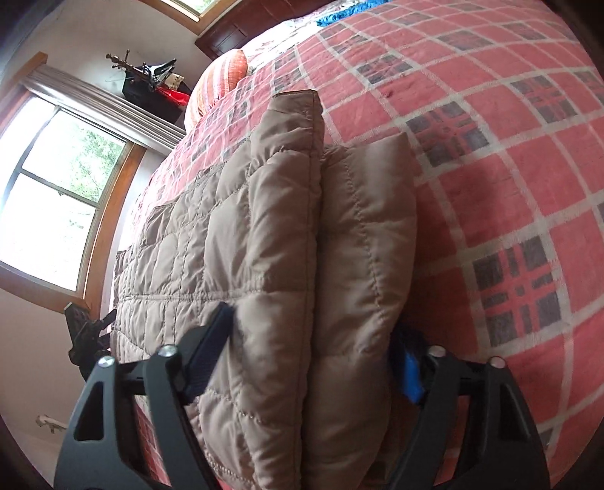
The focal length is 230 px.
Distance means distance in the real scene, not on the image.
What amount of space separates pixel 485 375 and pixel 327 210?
0.302ft

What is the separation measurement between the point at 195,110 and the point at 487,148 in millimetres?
1467

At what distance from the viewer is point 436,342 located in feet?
0.278

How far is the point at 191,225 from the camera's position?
17.4cm

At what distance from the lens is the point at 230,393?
0.091 m

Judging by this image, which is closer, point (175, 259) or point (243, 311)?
point (243, 311)

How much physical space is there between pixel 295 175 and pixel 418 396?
98mm

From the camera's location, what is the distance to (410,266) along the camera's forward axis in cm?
8.0

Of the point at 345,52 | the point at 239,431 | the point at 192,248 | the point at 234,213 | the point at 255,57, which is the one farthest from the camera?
the point at 255,57

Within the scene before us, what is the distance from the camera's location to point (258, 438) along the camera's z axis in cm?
6.8

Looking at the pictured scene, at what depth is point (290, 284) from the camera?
8.7cm

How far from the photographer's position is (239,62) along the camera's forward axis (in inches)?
41.80

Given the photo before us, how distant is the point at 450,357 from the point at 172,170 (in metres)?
0.555

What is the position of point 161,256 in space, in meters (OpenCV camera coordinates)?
(-0.139, 0.008, 0.195)

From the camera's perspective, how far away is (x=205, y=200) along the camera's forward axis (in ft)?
0.568

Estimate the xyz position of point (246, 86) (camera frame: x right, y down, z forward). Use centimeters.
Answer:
(-10.9, -29.5, 34.2)

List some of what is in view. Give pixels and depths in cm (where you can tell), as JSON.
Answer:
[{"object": "jacket", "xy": [283, 225], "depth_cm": 9.0}, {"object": "window", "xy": [56, 188]}, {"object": "plaid blanket", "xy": [509, 169]}, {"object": "dark rack", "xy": [150, 87], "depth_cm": 139.8}]
